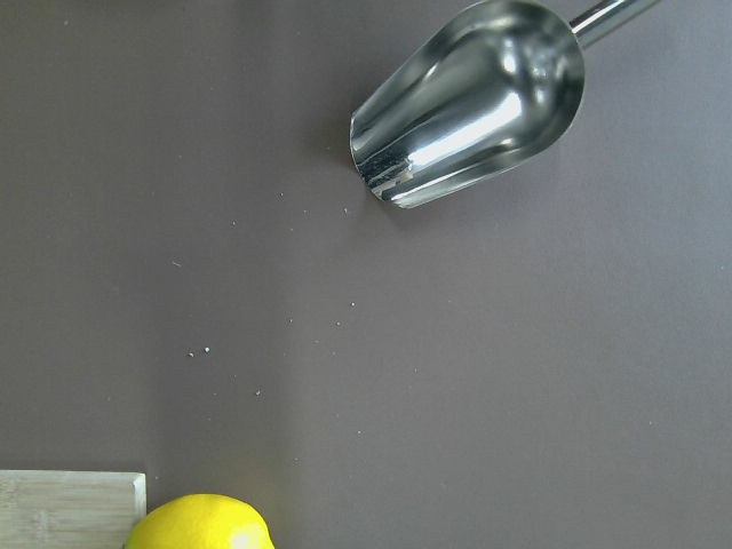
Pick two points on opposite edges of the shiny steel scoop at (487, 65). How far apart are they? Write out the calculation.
Actual span ≈ 9.6 cm
Edge pixels: (450, 22), (555, 141)
Span in the image = √((555 - 450)² + (141 - 22)²) = 159 px
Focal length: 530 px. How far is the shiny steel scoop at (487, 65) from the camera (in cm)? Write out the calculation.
Depth = focal length × actual span / span in the image = 530 × 9.6 / 159 = 32.0 cm
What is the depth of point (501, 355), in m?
0.358
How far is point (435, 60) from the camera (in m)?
0.322
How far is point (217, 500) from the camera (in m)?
0.334
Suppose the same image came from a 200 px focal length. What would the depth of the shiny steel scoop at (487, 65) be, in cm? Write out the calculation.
Depth = focal length × actual span / span in the image = 200 × 9.6 / 159 = 12.1 cm
